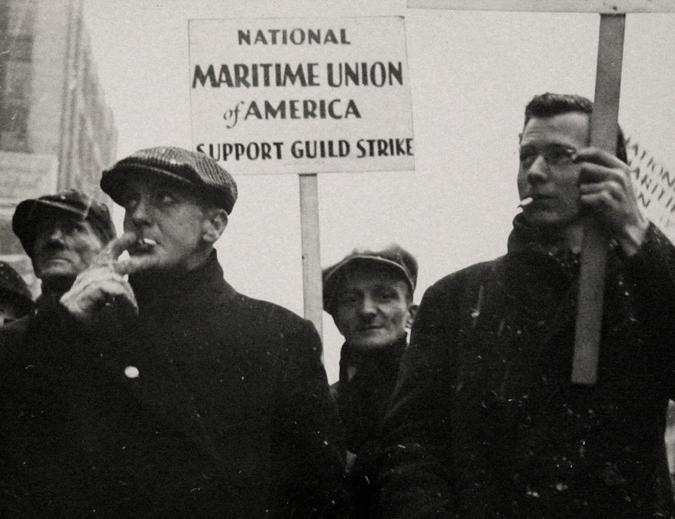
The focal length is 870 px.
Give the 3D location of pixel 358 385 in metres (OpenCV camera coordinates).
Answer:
(0.06, 0.37, 2.56)

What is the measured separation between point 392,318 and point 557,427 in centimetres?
80

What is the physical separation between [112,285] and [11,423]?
423mm

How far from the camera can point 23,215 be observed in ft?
8.37

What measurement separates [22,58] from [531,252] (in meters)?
1.80

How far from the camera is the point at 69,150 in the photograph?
289cm

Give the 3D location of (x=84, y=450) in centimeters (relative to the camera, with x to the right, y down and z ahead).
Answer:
(-64, 48, 218)

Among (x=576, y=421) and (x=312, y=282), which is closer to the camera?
(x=576, y=421)

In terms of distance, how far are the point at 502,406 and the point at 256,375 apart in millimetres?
673

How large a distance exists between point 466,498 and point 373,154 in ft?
3.44

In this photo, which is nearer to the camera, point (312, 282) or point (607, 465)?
point (607, 465)

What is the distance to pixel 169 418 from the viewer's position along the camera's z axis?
7.34 feet

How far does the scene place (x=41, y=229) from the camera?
2543mm

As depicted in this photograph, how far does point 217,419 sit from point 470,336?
692mm

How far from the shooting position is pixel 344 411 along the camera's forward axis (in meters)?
2.52

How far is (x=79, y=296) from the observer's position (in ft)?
7.34

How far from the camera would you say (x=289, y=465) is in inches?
88.6

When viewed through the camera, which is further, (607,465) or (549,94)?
(549,94)

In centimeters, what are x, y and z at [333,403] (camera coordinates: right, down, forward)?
(-1, 39, 233)

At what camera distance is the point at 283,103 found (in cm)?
258

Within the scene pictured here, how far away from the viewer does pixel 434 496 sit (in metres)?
1.97
